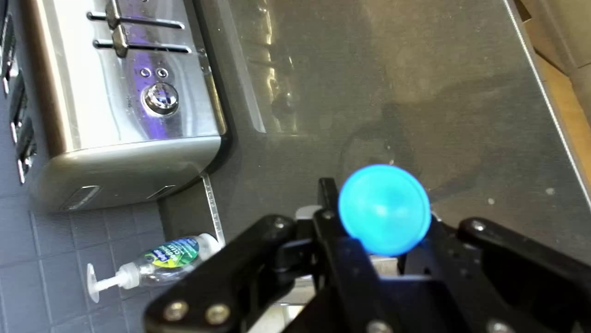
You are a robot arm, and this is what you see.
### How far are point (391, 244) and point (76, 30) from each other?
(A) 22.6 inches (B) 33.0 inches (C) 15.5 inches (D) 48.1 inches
C

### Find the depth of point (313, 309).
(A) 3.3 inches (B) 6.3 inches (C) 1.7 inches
A

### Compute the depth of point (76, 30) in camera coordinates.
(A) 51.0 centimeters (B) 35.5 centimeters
B

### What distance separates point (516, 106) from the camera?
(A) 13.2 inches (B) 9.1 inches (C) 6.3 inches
B

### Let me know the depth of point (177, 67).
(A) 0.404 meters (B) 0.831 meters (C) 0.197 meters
A

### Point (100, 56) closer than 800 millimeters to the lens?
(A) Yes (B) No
A

